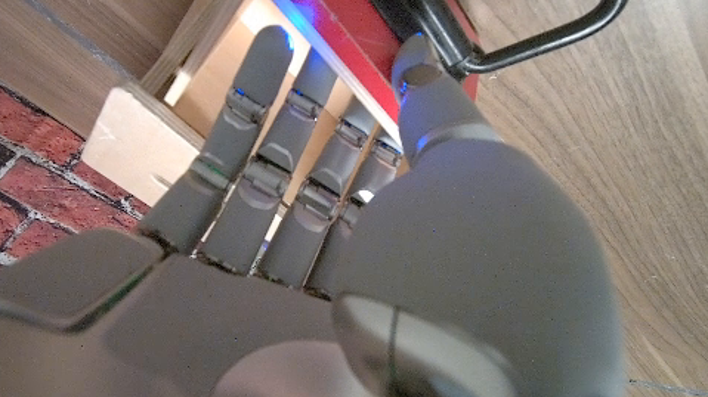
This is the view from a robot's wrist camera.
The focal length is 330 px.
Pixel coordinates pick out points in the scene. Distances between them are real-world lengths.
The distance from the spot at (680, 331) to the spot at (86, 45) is 26 inches.
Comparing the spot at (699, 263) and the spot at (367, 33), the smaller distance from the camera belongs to the spot at (367, 33).
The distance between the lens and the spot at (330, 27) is 5 inches.
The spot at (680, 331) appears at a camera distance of 15 inches.
